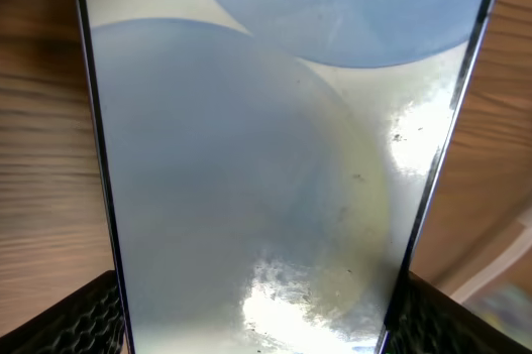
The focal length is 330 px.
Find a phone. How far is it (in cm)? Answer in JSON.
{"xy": [276, 96], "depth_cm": 6.5}
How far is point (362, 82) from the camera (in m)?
0.065
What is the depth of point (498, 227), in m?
0.444
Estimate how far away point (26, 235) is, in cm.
13.2
